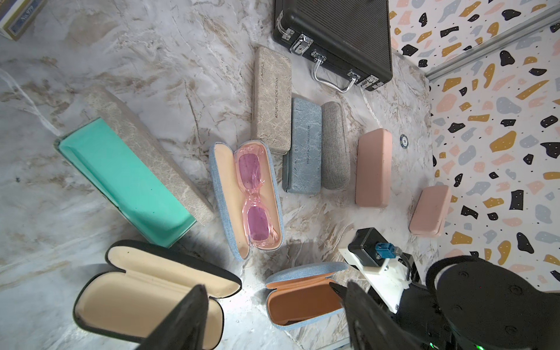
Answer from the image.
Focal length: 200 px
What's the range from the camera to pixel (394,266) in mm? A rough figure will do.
About 230mm.
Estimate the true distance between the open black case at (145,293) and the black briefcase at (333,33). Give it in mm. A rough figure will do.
About 493mm.
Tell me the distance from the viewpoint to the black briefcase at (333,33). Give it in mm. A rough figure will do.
About 371mm.
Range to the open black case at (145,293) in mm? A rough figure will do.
About 245mm.
